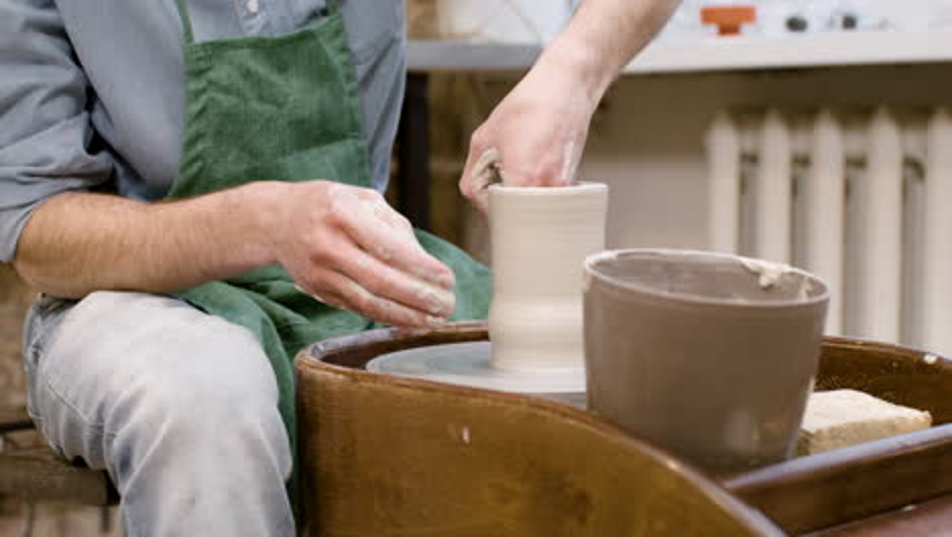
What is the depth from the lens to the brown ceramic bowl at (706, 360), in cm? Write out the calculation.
Opposite edges: (585, 360), (819, 360)
Actual span across the view: about 14.9 cm
Span in the image = 819 - 585 = 234 px
Focal length: about 2020 px
Distance from the camera = focal length * actual span / span in the image = 2020 * 14.9 / 234 = 128.6 cm
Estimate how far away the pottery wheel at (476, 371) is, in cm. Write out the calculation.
Opposite edges: (371, 359), (585, 391)
Actual span across the view: about 16.6 cm
Span in the image = sqrt((585 - 371)^2 + (391 - 359)^2) = 216 px
Distance from the camera = focal length * actual span / span in the image = 2020 * 16.6 / 216 = 155.2 cm
